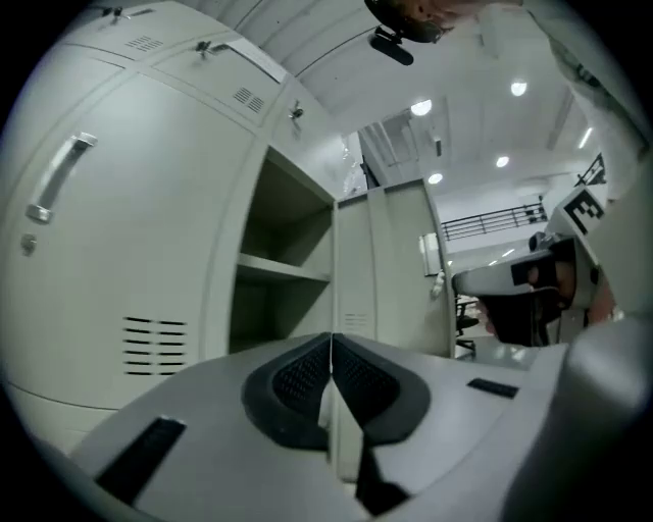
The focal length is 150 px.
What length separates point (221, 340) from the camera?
0.503 feet

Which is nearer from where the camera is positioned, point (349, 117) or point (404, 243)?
point (404, 243)

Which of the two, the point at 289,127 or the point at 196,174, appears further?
the point at 289,127

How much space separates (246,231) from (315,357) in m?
0.601

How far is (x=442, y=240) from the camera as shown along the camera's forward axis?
0.273 metres

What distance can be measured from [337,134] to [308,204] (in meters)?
0.391

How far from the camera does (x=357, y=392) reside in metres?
0.078

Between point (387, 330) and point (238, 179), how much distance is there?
393 millimetres

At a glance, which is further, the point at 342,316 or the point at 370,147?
the point at 370,147

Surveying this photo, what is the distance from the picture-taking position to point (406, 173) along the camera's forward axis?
14.831ft

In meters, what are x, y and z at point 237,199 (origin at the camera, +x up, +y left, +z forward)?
(0.089, 0.132, 0.197)

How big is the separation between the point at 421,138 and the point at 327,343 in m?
5.406

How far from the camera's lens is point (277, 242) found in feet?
2.043

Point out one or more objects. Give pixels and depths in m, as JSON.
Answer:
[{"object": "door", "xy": [399, 276], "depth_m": 0.312}]

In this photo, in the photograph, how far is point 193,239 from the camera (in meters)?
0.146

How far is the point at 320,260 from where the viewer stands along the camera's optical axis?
461 millimetres

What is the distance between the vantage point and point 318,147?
0.407 meters

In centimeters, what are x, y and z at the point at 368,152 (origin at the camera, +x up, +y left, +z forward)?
(290.5, -109.6, 358.2)
